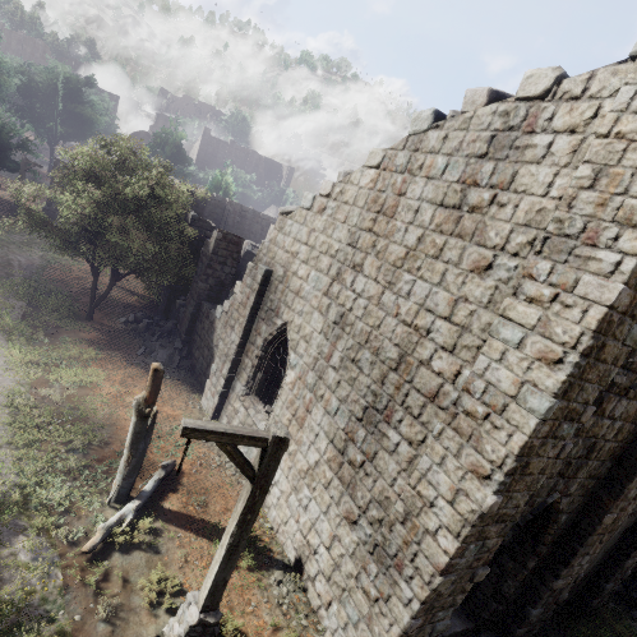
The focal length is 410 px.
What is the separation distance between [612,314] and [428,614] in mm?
5597

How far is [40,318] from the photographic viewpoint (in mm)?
17032

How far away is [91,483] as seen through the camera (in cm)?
970

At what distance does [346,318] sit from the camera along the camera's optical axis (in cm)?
1008

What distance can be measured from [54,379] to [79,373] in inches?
32.7

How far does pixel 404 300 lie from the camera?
8.66m

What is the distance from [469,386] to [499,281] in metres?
1.81

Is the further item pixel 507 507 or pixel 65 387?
pixel 65 387

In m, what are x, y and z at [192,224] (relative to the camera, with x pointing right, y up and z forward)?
(-6.68, 4.91, 21.35)

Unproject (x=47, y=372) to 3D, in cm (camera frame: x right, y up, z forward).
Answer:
(-931, -185, 1344)

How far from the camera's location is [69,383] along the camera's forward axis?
1330 cm

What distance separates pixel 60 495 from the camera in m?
8.96

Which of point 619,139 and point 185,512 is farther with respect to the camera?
point 185,512

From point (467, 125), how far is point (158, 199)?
13.4 meters

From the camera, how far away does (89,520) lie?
28.5ft

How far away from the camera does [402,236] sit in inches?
356

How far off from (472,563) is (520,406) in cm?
297

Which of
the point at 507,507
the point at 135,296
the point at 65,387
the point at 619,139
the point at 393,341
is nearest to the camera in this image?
the point at 619,139

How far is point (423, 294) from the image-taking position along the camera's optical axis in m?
8.27

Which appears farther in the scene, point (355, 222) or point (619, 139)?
point (355, 222)

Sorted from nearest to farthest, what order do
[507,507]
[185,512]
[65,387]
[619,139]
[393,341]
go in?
[619,139] → [507,507] → [393,341] → [185,512] → [65,387]

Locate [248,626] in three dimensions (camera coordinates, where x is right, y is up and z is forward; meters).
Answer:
(-1.41, -6.16, 7.80)

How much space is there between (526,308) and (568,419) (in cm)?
176
